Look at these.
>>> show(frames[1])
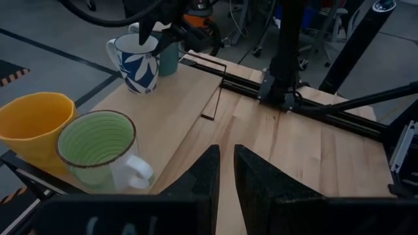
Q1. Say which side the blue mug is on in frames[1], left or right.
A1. left

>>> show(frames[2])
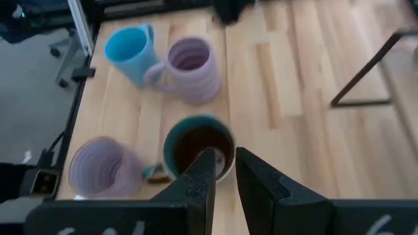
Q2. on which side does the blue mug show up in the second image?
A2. left

